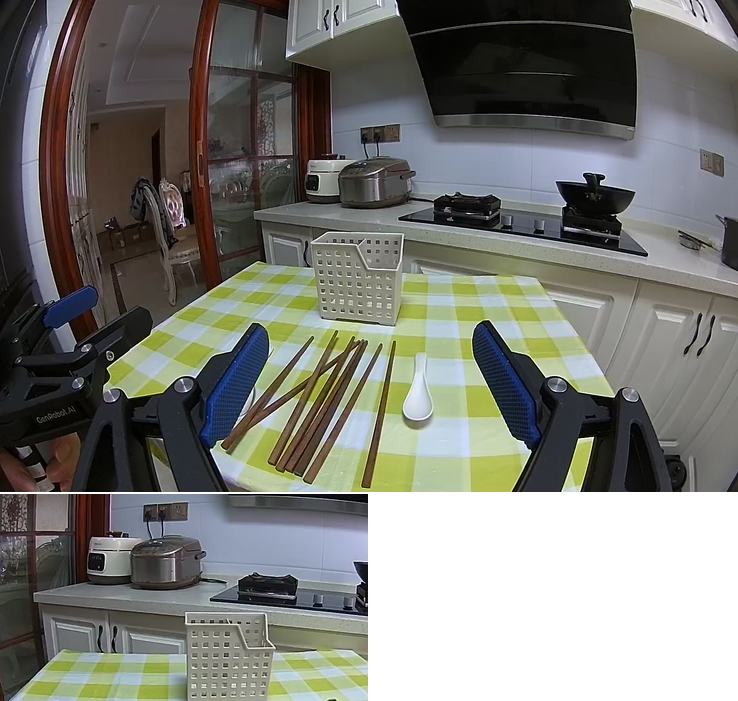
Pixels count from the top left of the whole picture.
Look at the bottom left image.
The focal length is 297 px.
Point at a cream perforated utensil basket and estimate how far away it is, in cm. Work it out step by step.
Position in the image: (228, 663)
Edges: (186, 658), (273, 658)
Apparent span = 273 − 186 = 87 px
Physical span ≈ 14.4 cm
Distance = focal length × physical span / apparent span = 297 × 14.4 / 87 = 49.2 cm
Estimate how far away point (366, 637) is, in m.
0.743
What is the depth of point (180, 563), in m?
1.173
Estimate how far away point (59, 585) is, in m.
1.536
